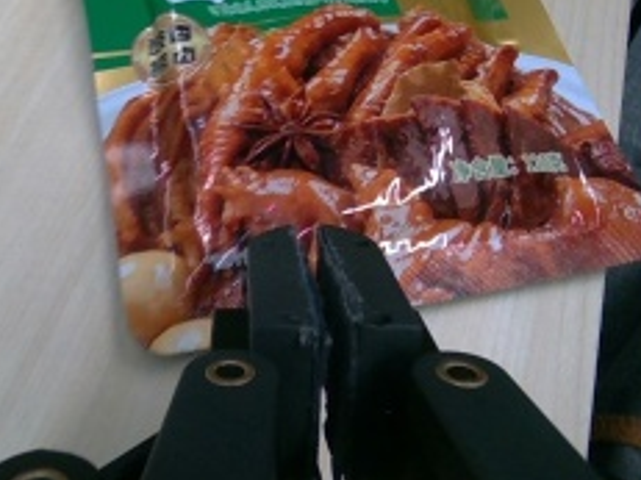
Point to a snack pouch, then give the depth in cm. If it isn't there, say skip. (359, 142), 18.1 cm
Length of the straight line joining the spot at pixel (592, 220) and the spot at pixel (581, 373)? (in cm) 4.6
